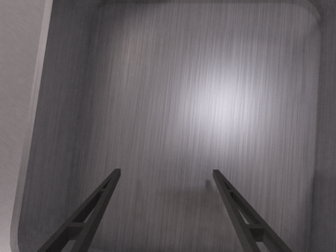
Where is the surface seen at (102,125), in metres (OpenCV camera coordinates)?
(-0.067, -0.001, 0.244)

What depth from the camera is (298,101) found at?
0.21 meters

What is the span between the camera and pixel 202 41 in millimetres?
236

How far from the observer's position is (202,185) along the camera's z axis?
22.1 cm

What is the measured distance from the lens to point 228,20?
0.766 feet

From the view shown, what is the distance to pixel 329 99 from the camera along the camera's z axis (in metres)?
0.19

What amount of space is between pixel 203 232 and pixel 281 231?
6.7 centimetres

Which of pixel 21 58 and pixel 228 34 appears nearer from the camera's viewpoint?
pixel 228 34

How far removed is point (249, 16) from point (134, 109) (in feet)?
0.47

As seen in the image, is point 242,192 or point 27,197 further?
point 242,192

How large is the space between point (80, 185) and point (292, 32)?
255 millimetres

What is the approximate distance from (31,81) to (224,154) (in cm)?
22.4

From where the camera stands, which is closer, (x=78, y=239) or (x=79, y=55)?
(x=78, y=239)

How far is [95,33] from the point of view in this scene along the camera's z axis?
25.6 centimetres

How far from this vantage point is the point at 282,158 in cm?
21.2

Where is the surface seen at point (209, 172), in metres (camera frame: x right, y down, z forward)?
(0.039, 0.044, 0.221)

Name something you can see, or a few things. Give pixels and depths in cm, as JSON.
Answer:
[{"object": "bin", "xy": [181, 123], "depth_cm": 23.1}]

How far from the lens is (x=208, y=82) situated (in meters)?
0.23
